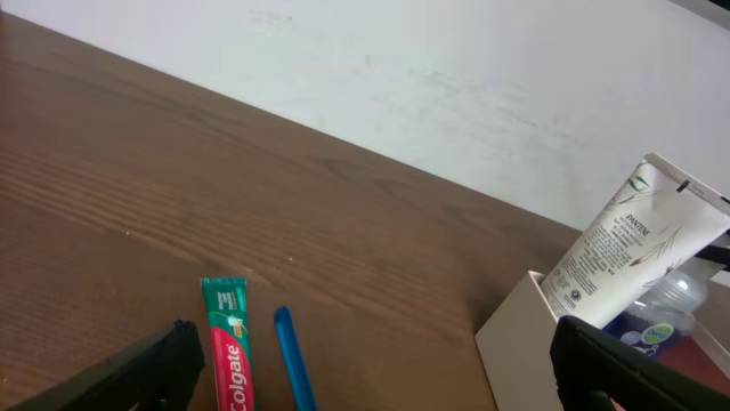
If the left and right halves of the photo were swapped, would the white Pantene tube end up in the right half?
Options: yes | no

no

If the white Pantene tube is pushed straight away from the green packet at (x=224, y=290), which way does the white Pantene tube slide in the image, left or right?
Options: left | right

right

If fog creeps into the image from the bottom edge, which of the white Pantene tube or the green packet at (x=224, y=290) is swallowed first?
Options: the green packet | the white Pantene tube

the green packet

Turn the image a quarter turn anticlockwise: which of the green packet at (x=224, y=290) or the white Pantene tube is then nearer the right-hand edge?
Options: the white Pantene tube | the green packet

the green packet

Panning which way, left or right, would carry the green packet at (x=224, y=290) out of view before it ever reaches the centre?
Options: right | left

right

